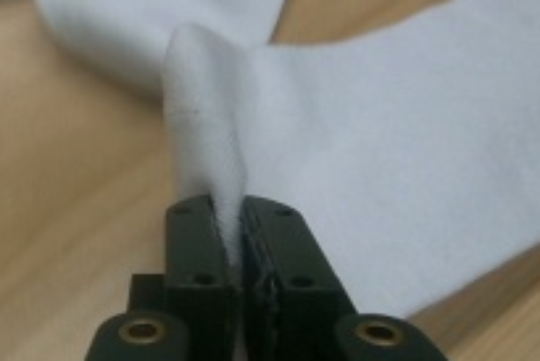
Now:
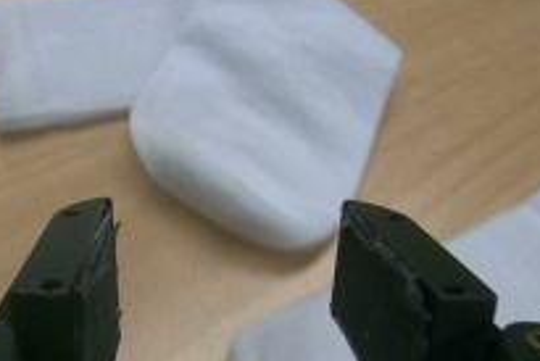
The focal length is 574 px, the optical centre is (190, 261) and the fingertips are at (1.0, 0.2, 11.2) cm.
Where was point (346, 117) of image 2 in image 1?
out of view
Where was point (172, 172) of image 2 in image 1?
[76, 31]
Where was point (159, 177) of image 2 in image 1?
[66, 36]
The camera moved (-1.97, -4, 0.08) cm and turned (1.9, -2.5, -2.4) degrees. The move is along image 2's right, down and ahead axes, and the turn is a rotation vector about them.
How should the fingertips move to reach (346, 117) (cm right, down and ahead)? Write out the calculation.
Match in image 1: out of view, so can't triangulate
Depth ≈ 20.5 cm
Right of the camera = (x − centre x) × depth / focal length = (346 − 190) × 20.5 / 574 = 5.6 cm
Down from the camera = (y − centre y) × depth / focal length = (117 − 261) × 20.5 / 574 = -5.1 cm
From the fingertips = (right, down, depth) − fingertips = (5.6, -5.1, 20.5) − (1.0, 0.2, 11.2) = (4.6, -5.3, 9.3) cm
Would the fingertips close on that exact spot? no
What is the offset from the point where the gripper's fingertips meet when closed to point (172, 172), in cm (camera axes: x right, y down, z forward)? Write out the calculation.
Match in image 1: (76, 31)
Lens distortion: small
Without the rotation = (76, 31) rotated by (-1.9, 2.5, 2.4) degrees = (112, 50)
Parallax in y = 50 − 172 = -122 px
Pixels from centre = 50 − 261 = -211 px
Depth = (focal length × move down − pixels from centre × move ahead) / parallax = (574 × (-4) − (-211) × 0.08) / (-122) = (-2296 − (-16.88)) / (-122) = -2279.12 / (-122) = 18.7 cm
Right of the camera = (x − centre x) × depth / focal length = (172 − 190) × 18.7 / 574 = -0.6 cm
Down from the camera = (y − centre y) × depth / focal length = (172 − 261) × 18.7 / 574 = -2.9 cm
From the fingertips = (right, down, depth) − fingertips = (-0.6, -2.9, 18.7) − (1.0, 0.2, 11.2) = (-1.6, -3.1, 7.5) cm
Would the fingertips close on that exact spot? no
